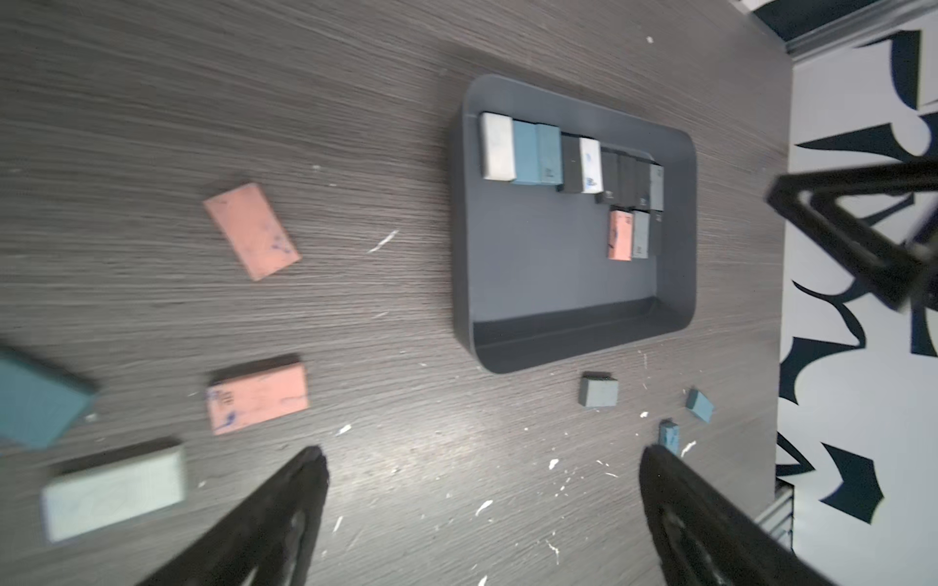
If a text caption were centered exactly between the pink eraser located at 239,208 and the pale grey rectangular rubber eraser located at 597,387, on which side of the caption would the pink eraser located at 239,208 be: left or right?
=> left
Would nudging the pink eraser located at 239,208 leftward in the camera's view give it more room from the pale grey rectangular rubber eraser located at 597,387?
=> yes
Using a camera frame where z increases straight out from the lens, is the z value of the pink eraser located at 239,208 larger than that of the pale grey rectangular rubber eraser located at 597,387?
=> no
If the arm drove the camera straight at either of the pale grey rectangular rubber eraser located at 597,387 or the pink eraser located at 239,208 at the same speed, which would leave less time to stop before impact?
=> the pink eraser
